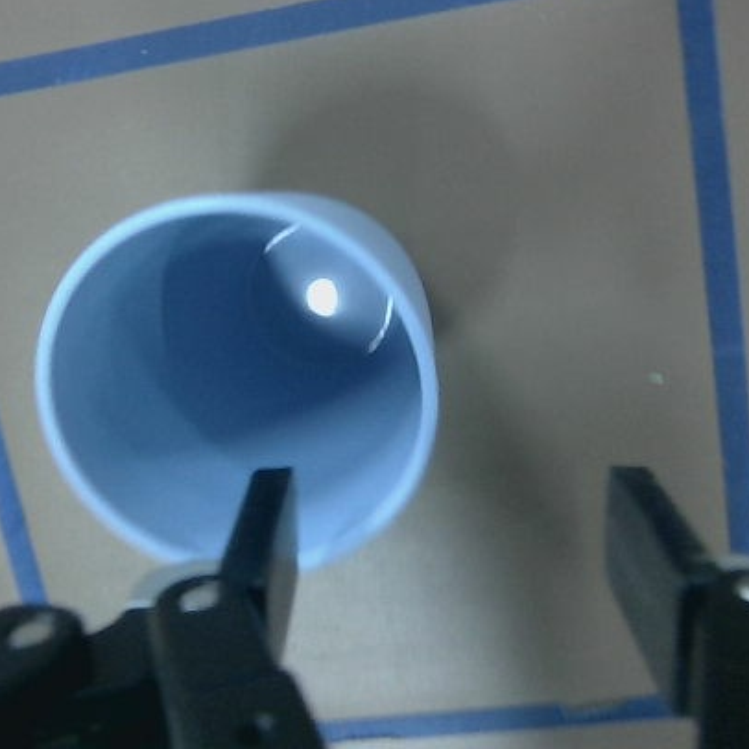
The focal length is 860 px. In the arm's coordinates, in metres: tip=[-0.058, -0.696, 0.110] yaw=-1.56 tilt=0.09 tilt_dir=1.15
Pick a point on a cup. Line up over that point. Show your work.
Cup: pixel (231, 334)
Spot straight below the gripper: (464, 365)
Gap right in the picture ~ -0.069 m
Gap up in the picture ~ 0.013 m
Picture right, in the arm's axes = (cos(yaw), sin(yaw)) = (cos(-1.56), sin(-1.56)) = (0.011, -1.000)
Picture up, in the arm's axes = (-sin(yaw), cos(yaw)) = (1.000, 0.011)
Move = gap right * picture right + gap up * picture up = -0.069 * (0.011, -1.000) + 0.013 * (1.000, 0.011) = (0.012, 0.069) m
Target = tip + move = (-0.058, -0.696) + (0.012, 0.069) = (-0.046, -0.627) m
Length of the move = sqrt(0.012**2 + 0.069**2) = 0.070 m
Already lined up (within 0.02 m)? 0.070 >= 0.02, so no
